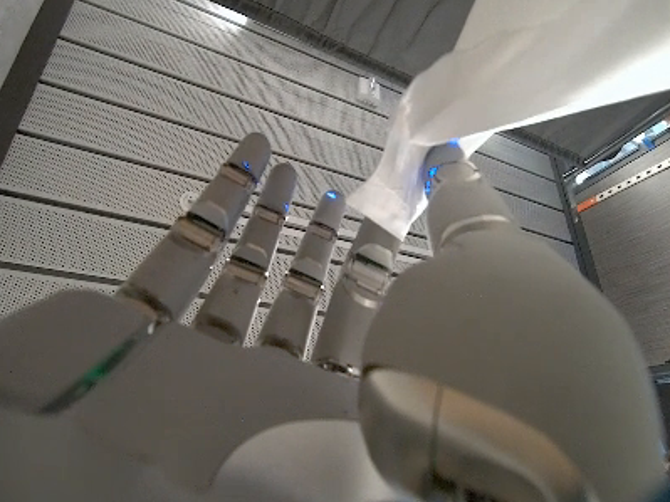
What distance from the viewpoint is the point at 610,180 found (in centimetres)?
216.1

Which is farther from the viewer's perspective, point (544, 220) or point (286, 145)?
point (544, 220)

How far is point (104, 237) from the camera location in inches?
44.83

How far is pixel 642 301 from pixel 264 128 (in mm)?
1956

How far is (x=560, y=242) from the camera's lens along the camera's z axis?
2.147 meters

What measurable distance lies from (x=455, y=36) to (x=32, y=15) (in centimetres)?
139.4

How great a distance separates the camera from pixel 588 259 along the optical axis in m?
2.116

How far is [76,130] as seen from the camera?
1228mm

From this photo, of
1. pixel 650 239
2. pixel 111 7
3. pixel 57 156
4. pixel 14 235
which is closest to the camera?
pixel 14 235

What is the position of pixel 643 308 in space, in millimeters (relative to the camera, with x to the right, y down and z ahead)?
(1509, 258, 1845)

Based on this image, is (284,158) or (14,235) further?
(284,158)

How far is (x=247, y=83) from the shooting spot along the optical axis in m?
1.604

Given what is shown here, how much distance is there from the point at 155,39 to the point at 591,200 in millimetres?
2378

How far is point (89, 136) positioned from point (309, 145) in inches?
31.63

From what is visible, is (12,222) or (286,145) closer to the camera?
(12,222)

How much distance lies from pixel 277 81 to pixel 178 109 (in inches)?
18.59

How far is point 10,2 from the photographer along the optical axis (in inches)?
44.51

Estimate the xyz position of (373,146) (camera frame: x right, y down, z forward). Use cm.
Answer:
(18.2, -45.4, 178.4)

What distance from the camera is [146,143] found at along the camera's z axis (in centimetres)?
131.4

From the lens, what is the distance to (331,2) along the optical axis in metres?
0.685

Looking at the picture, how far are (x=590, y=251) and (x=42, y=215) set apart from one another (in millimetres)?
2540

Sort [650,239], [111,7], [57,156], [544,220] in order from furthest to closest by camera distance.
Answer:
[544,220]
[650,239]
[111,7]
[57,156]

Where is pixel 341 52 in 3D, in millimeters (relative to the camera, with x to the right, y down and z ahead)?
(13, -370, 767)
